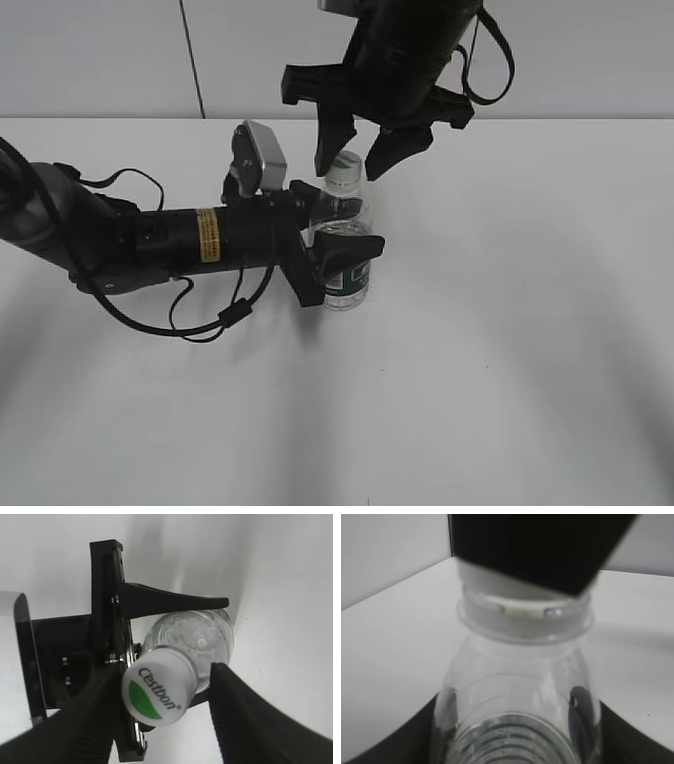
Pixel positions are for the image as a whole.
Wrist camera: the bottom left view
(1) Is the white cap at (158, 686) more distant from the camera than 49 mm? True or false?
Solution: true
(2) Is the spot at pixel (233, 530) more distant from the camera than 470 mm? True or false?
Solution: false
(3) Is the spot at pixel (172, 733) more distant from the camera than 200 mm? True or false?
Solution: true
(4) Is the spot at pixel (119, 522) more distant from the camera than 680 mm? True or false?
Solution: false
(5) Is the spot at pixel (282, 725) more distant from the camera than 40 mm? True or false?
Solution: true
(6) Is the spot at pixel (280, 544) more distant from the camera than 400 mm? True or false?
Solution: false
